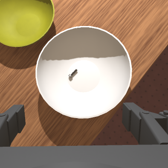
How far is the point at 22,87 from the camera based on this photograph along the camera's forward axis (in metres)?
0.384

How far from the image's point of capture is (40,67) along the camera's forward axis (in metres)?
0.341

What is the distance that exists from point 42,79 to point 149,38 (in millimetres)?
274

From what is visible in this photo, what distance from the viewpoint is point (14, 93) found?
1.254ft

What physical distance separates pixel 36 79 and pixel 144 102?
34.82 inches

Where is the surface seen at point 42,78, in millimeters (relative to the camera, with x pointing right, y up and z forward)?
(-93, 12, 343)

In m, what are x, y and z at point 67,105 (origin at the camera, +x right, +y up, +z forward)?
(-0.036, -0.048, 0.343)

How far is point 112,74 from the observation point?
36.3 cm

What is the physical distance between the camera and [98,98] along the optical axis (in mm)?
356

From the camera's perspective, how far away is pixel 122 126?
3.371 feet

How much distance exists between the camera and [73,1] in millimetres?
425

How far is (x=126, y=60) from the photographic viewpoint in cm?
33.1

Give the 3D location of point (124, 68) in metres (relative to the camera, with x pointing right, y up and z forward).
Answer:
(0.085, 0.032, 0.339)

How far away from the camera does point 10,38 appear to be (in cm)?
39.8
